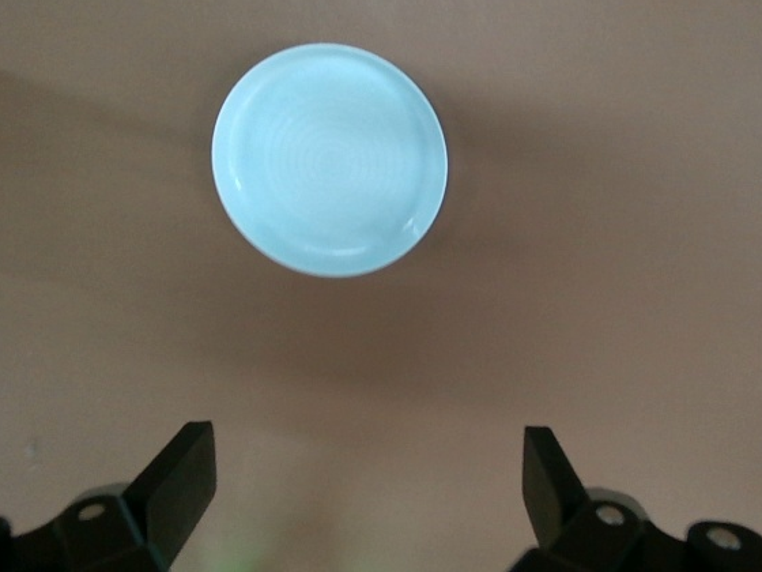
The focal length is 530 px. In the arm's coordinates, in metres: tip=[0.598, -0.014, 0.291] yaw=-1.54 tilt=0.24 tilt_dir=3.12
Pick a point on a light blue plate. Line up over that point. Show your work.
Light blue plate: pixel (329, 160)
Going straight down, the gripper lands at: (395, 195)
Error right in the image ≈ -0.053 m
Error up in the image ≈ 0.031 m
Image right, in the arm's axes = (cos(yaw), sin(yaw)) = (cos(-1.54), sin(-1.54)) = (0.031, -1.000)
Image up, in the arm's axes = (-sin(yaw), cos(yaw)) = (1.000, 0.031)
Move = error right × image right + error up × image up = -0.053 × (0.031, -1.000) + 0.031 × (1.000, 0.031) = (0.029, 0.054) m
Target = tip + move = (0.598, -0.014) + (0.029, 0.054) = (0.627, 0.040) m
Distance to move = √(0.029² + 0.054²) = 0.061 m
Lined up before moving (within 0.02 m)? 0.061 ≥ 0.02, so no
